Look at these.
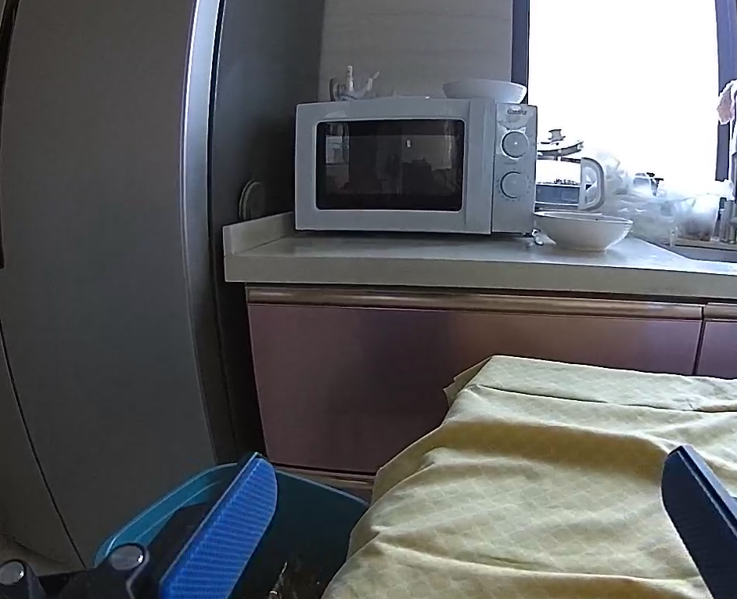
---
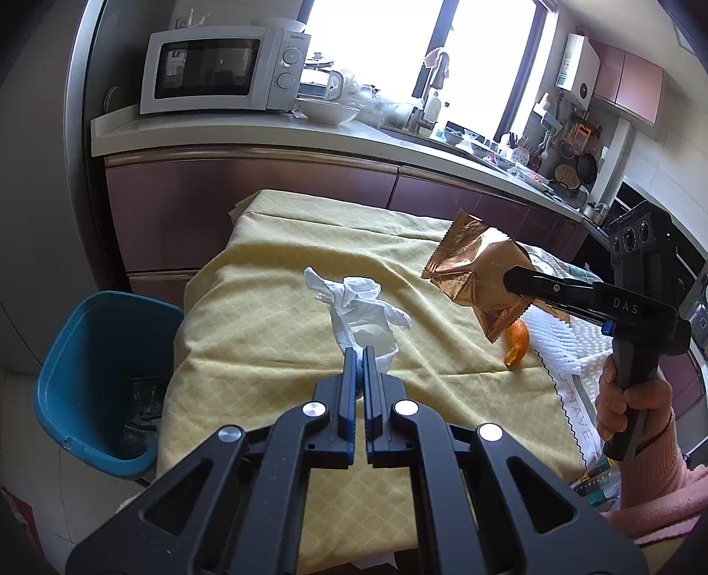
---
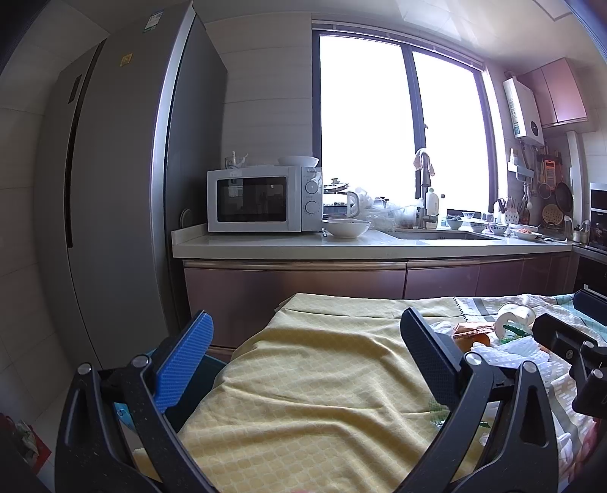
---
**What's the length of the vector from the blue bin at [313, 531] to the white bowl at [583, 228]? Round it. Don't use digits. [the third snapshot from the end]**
Sixty-five centimetres

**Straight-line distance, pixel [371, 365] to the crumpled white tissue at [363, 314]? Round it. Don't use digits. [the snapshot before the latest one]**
Four centimetres

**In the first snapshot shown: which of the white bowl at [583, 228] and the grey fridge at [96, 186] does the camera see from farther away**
The white bowl

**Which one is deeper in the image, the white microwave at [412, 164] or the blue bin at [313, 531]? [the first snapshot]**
The white microwave

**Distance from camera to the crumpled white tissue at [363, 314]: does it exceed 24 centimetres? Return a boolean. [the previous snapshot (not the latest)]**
False

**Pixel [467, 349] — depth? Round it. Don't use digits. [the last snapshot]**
Twenty-five centimetres

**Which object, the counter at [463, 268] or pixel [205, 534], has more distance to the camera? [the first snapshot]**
The counter at [463, 268]

